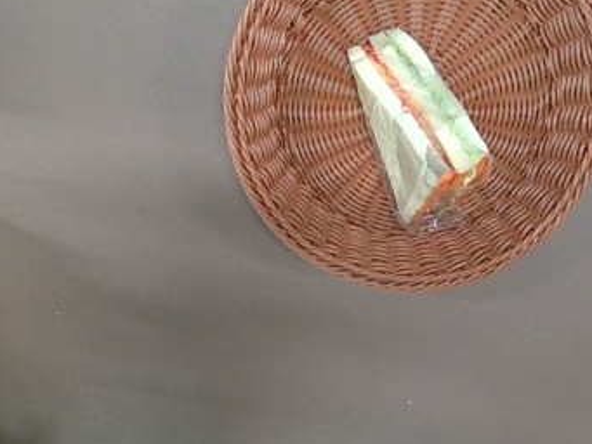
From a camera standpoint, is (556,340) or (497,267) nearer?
(497,267)

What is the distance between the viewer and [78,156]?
0.602 metres

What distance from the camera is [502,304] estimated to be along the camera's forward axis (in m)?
0.600

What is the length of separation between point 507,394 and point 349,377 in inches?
5.93

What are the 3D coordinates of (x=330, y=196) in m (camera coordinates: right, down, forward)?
(0.030, -0.020, 0.579)

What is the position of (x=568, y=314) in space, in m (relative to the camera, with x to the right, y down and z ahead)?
(0.246, 0.084, 0.597)

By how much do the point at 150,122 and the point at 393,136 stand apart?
8.58 inches

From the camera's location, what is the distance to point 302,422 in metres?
0.648

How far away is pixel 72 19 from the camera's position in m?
0.575

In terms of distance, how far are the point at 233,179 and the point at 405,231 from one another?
0.510 feet

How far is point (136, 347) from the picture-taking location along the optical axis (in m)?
0.644

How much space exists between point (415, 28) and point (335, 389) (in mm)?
330

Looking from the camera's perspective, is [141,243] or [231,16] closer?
[231,16]

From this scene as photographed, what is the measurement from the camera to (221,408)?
25.68 inches

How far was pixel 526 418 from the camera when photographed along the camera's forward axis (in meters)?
0.625

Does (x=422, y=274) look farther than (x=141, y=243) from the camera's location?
No

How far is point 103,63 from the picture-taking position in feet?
1.906
